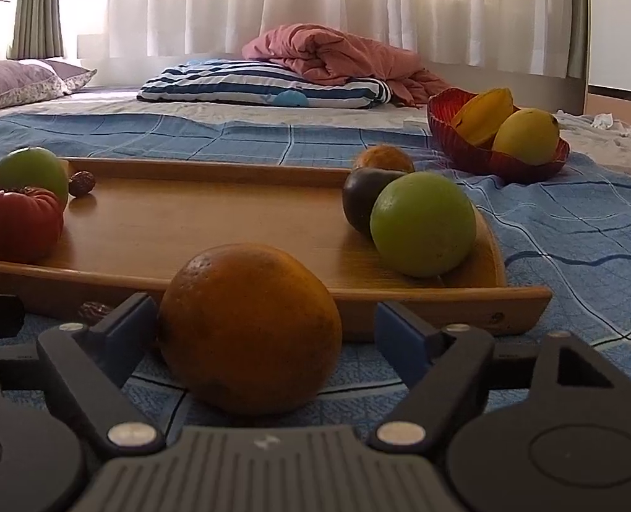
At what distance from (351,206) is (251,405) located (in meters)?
0.184

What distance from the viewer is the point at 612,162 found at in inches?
27.44

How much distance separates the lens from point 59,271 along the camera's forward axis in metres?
0.192

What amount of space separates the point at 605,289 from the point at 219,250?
249mm

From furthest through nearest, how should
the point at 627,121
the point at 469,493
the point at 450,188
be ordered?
the point at 627,121
the point at 450,188
the point at 469,493

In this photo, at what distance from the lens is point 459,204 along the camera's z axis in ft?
0.788

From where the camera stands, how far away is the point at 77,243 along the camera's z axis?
0.896 feet

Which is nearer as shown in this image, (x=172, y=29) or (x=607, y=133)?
(x=607, y=133)

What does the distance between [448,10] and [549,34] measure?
46.4cm

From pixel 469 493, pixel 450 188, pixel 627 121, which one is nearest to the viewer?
pixel 469 493

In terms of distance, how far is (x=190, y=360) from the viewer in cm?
14.3

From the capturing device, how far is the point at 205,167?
0.416 metres

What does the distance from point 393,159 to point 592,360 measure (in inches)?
11.73

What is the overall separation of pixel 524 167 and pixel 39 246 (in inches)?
20.45

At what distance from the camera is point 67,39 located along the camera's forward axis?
1.547 meters

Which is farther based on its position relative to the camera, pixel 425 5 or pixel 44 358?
pixel 425 5

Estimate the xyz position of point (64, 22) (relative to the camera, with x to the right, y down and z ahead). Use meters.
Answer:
(-1.024, -0.938, 1.513)

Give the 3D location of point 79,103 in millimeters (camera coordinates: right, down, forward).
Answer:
(-681, -429, 1157)

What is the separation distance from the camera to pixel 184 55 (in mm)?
1622

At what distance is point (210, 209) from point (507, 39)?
1731 millimetres

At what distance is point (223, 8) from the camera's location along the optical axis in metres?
1.571

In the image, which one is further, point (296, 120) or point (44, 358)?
point (296, 120)

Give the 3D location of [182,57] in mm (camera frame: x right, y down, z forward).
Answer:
(-511, -765, 1625)
